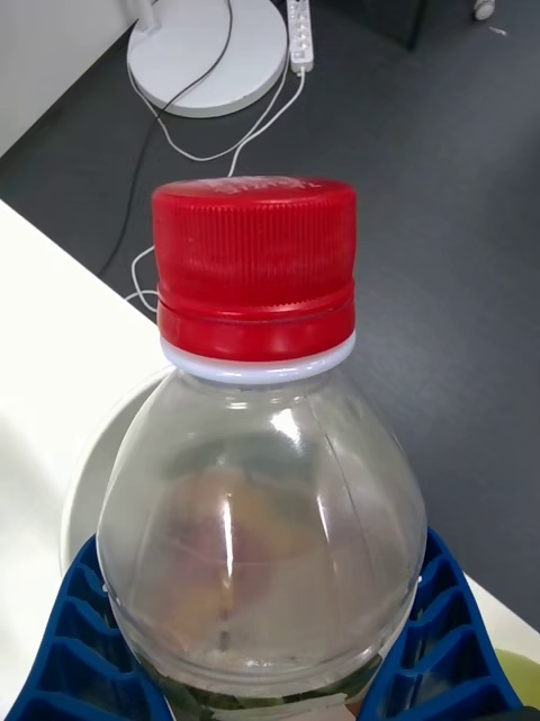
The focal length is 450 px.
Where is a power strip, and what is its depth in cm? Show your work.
Location: (298, 16)
Edge pixels: (289, 37), (312, 35)
Apparent span = √((312 - 289)² + (37 - 35)²) = 23 px
Actual span ≈ 8.1 cm
Depth = focal length × actual span / apparent span = 450 × 8.1 / 23 = 158.5 cm
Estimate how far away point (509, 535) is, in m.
1.114
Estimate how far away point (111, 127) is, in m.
1.585
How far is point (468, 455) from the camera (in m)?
1.177
